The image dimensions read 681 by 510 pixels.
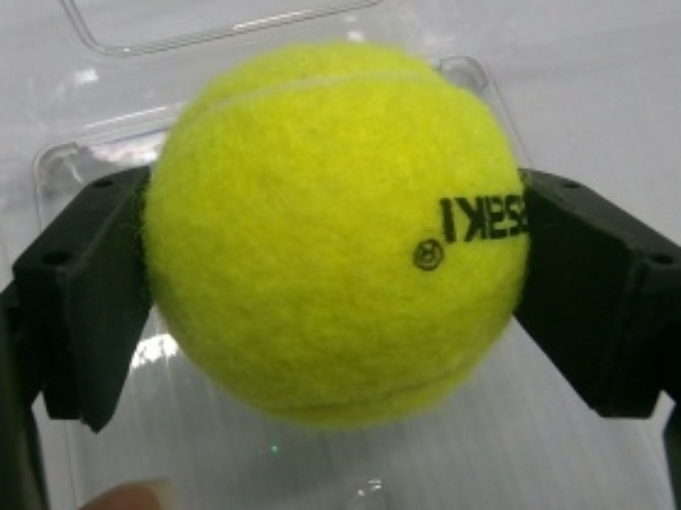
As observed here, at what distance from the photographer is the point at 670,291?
7.7cm

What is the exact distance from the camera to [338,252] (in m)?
0.08

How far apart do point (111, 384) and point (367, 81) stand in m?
0.06

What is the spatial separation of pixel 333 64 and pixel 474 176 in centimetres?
2.9

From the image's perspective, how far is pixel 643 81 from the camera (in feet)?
0.61

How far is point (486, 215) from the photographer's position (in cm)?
8.7

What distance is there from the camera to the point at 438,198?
0.268 feet

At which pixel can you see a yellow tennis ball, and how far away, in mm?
(333, 235), 77 mm

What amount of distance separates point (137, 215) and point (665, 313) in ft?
0.28

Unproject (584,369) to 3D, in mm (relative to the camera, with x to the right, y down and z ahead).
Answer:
(39, 18, 89)

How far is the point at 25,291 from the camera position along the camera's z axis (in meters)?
0.07

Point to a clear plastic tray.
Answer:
[242,6]

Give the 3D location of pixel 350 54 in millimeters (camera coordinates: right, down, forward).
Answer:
(2, -34, 90)

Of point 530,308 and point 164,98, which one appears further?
point 164,98

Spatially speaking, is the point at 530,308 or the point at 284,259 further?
the point at 530,308

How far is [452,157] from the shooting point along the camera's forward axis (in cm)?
8.4

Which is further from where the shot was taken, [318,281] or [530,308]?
[530,308]

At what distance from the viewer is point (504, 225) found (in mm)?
90

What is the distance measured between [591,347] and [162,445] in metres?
0.11
